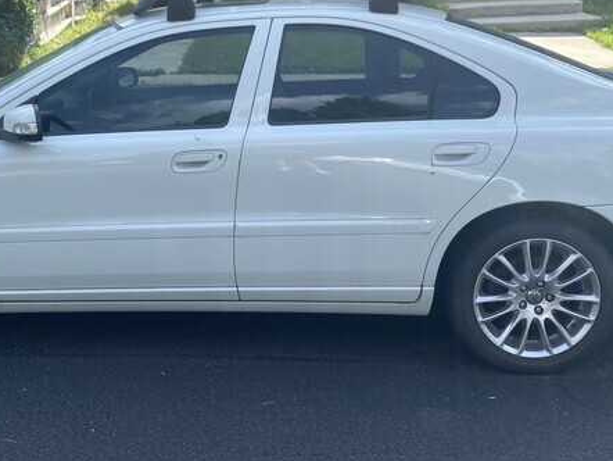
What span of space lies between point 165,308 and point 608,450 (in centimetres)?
190

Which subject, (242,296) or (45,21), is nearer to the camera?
(242,296)

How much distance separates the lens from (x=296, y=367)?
4393 millimetres

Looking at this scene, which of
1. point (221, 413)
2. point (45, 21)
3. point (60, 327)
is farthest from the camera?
point (45, 21)

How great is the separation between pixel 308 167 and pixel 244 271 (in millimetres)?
540

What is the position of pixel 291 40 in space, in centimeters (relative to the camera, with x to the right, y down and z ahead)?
(-6, -85, 422)

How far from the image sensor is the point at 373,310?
4304 millimetres

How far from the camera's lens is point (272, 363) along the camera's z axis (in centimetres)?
443

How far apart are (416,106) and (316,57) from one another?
0.50 m

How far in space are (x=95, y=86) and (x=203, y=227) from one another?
0.81 meters

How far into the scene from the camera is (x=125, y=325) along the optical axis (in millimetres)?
4798

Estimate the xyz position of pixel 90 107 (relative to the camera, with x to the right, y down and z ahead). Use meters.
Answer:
(-0.97, -0.55, 4.20)

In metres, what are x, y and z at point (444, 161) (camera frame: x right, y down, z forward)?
(0.58, -0.29, 4.09)

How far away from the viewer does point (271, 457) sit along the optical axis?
364 cm

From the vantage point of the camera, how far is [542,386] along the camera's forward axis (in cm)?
425

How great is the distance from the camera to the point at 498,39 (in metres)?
4.37

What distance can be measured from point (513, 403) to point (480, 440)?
36 cm

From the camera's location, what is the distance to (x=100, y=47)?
13.8 ft

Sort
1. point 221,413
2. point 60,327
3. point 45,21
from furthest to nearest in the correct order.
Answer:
1. point 45,21
2. point 60,327
3. point 221,413

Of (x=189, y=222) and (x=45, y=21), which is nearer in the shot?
(x=189, y=222)

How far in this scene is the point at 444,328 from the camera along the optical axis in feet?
16.0

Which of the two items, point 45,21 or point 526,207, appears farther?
point 45,21

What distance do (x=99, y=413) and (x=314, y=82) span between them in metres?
1.70
